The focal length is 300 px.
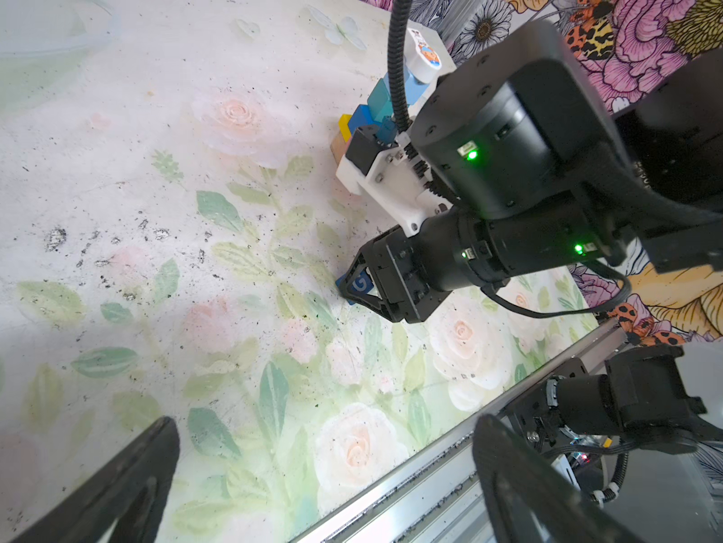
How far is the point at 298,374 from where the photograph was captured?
10.60 inches

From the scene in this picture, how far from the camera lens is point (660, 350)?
0.350m

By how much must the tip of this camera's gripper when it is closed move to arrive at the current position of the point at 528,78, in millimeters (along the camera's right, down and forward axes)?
(76, -118, 30)

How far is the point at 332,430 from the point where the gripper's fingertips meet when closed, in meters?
0.193

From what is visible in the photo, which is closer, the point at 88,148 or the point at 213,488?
the point at 213,488

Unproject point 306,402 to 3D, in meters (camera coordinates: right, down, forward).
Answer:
(-0.049, 0.105, 0.265)

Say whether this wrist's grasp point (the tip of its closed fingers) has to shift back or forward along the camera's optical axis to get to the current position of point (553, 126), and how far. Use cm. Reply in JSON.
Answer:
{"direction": "forward", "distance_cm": 4.2}

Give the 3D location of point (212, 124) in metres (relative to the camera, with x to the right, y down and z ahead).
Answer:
(-0.163, -0.150, 0.312)

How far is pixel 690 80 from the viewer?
152 millimetres

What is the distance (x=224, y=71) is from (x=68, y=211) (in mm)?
237

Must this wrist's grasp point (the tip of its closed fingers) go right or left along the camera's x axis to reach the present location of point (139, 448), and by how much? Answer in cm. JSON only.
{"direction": "left", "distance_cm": 4.5}

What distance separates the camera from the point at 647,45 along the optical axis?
22.14 inches

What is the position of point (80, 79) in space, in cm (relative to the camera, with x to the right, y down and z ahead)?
(-26.2, -16.8, 25.2)

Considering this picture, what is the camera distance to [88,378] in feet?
0.618

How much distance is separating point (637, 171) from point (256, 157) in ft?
1.018

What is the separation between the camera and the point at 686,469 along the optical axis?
591 mm

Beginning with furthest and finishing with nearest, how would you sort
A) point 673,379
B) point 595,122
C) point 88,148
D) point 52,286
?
point 673,379
point 88,148
point 52,286
point 595,122

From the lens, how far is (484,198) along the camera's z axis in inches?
6.37

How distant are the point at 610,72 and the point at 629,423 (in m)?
0.573

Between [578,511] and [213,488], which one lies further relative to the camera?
[213,488]

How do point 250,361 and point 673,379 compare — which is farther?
point 673,379

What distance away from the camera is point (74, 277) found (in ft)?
0.661

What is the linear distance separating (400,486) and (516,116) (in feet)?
0.951

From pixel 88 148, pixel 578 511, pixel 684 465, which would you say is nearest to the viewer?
pixel 578 511

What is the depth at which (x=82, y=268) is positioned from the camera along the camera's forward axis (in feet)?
0.676

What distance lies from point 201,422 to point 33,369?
0.110m

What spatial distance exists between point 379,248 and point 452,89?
10.6 cm
